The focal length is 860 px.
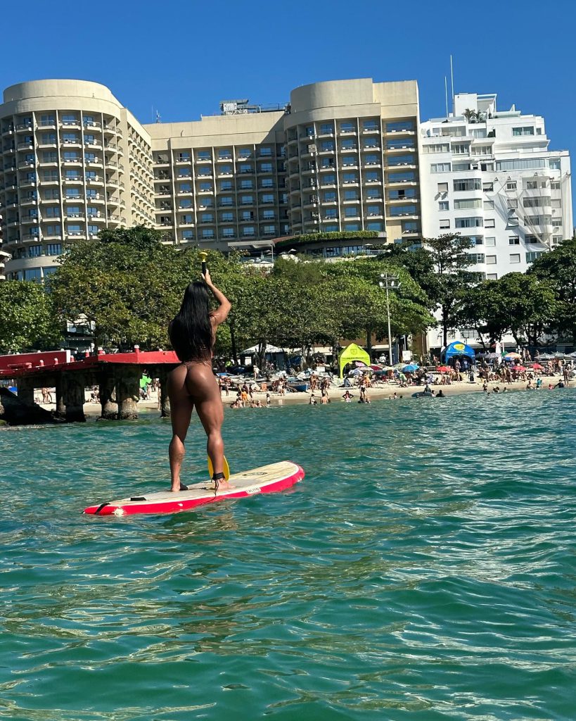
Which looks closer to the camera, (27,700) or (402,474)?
(27,700)

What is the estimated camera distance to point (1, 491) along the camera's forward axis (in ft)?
46.1

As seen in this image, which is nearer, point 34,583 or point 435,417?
point 34,583

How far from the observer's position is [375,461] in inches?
634

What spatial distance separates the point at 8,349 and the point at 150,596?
1990 inches

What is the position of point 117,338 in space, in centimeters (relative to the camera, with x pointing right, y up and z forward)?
(-1017, 132, 5119)

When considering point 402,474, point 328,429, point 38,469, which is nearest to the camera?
point 402,474

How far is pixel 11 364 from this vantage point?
39.3 m

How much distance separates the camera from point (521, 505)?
10312mm

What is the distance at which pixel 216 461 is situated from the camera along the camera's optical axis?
1059cm

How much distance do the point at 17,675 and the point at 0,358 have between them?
36625 millimetres

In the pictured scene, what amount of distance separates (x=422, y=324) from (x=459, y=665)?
74719 mm

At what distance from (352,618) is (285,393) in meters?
49.7

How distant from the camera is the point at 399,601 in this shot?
245 inches

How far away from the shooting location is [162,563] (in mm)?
7637

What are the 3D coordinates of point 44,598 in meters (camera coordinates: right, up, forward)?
(-1.88, -1.84, 6.66)

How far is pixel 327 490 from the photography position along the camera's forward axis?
39.5ft

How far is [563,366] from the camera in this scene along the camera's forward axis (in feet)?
192

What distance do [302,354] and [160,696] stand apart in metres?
64.1

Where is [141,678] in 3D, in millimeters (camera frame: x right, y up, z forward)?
(-829, -1791, 4852)

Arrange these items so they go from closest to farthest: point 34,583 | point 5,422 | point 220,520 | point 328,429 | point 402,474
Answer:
point 34,583 → point 220,520 → point 402,474 → point 328,429 → point 5,422

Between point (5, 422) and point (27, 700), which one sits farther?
point (5, 422)

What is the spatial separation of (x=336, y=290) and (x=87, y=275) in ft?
90.3
